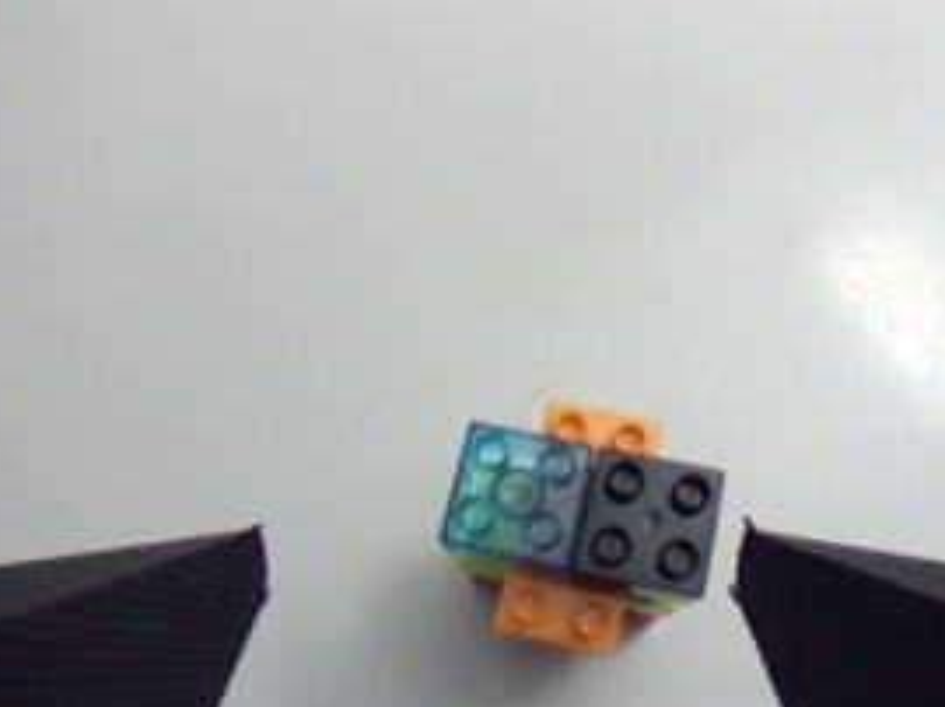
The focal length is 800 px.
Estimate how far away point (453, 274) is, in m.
0.32
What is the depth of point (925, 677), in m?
0.07
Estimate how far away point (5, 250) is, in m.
0.34
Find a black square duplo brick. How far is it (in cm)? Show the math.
Location: (652, 502)
Edge pixels: (637, 585), (661, 461)
Size in the image = √((661 − 637)² + (585 − 461)²) = 126 px
True size ≈ 3.0 cm
Depth = focal length × true size / size in the image = 800 × 3.0 / 126 = 19.0 cm
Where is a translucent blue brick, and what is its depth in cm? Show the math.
Location: (519, 474)
Edge pixels: (454, 484), (577, 510)
Size in the image = √((577 − 454)² + (510 − 484)²) = 126 px
True size ≈ 3.0 cm
Depth = focal length × true size / size in the image = 800 × 3.0 / 126 = 19.0 cm
